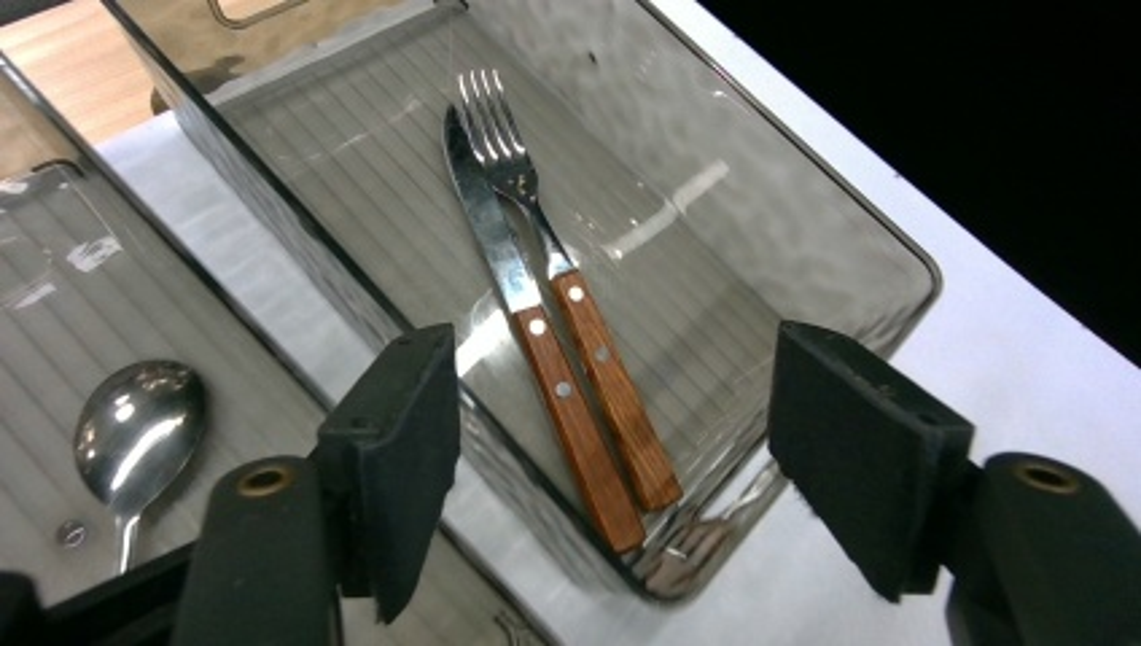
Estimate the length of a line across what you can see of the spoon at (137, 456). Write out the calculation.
Actual size ≈ 3.5 cm
Opposite edges: (80, 423), (173, 477)
Size in pixels = √((173 - 80)² + (477 - 423)²) = 108 px
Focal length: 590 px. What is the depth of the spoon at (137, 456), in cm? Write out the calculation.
Depth = focal length × actual size / size in pixels = 590 × 3.5 / 108 = 19.1 cm
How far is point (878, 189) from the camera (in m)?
0.32
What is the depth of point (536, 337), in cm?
23.3
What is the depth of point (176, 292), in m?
0.22
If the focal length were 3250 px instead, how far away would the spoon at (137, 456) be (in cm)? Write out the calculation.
Depth = focal length × actual size / size in pixels = 3250 × 3.5 / 108 = 105.3 cm
